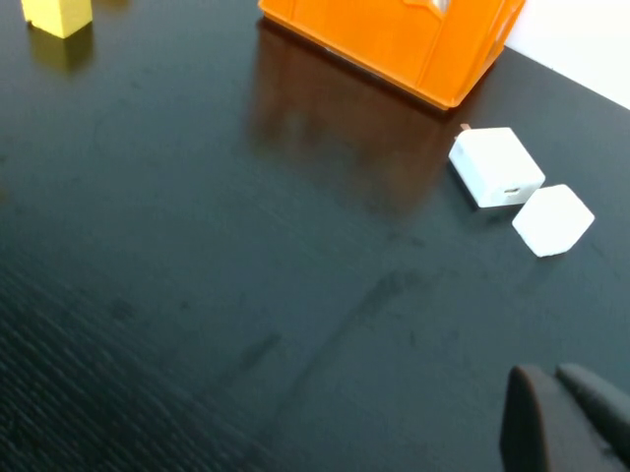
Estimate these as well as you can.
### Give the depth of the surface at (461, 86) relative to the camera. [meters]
0.464 m

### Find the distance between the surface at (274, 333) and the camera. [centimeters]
32.0 cm

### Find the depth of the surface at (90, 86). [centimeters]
41.4 cm

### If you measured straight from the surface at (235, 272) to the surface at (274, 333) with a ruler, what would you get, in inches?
1.7 in

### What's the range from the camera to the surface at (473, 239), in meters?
0.397 m

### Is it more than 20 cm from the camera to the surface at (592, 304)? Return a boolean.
true

